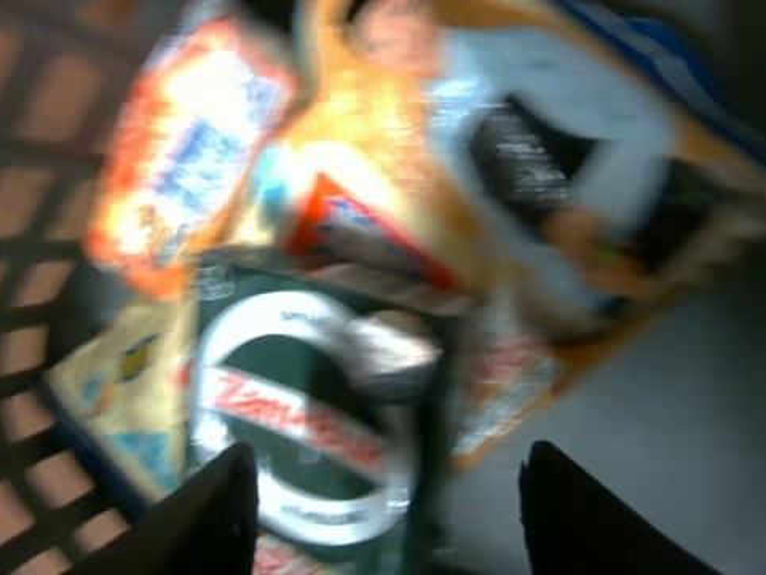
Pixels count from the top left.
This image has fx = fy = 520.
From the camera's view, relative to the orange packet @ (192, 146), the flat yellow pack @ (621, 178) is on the right.
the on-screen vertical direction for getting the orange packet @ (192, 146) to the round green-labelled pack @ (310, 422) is down
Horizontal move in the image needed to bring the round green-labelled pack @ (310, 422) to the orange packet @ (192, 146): left.
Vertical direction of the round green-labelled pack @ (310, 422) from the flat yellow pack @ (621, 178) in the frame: down
